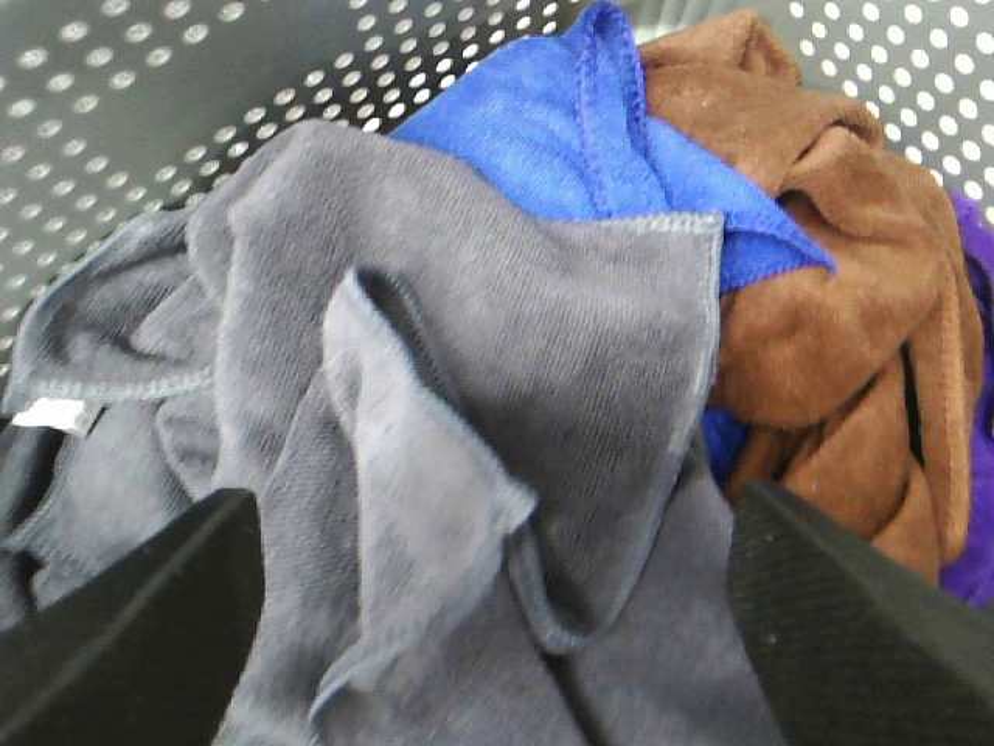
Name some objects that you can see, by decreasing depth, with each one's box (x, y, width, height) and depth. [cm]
1. purple cloth: [941, 194, 53, 412], 23.8 cm
2. blue cloth: [393, 3, 443, 480], 22.1 cm
3. brown cloth: [641, 11, 342, 569], 20.7 cm
4. gray perforated basket: [0, 0, 994, 376], 19.0 cm
5. gray cloth: [5, 123, 765, 623], 13.7 cm

